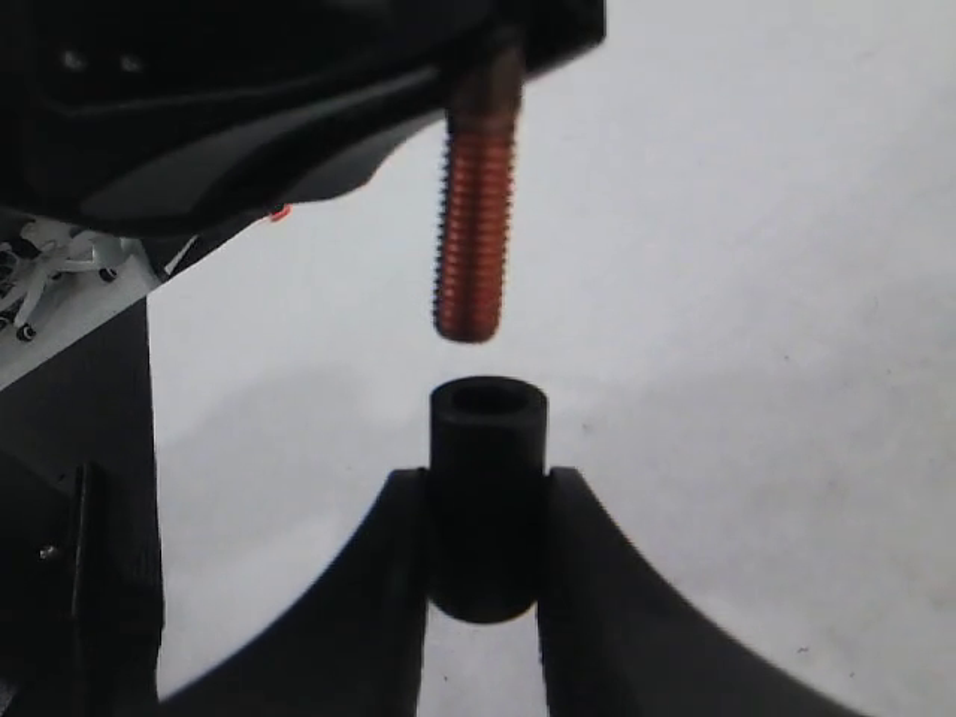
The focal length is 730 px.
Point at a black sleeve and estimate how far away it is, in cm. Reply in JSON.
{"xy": [486, 501], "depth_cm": 10.3}
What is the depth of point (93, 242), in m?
1.257
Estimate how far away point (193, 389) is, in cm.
45.1
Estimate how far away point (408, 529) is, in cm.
9.4
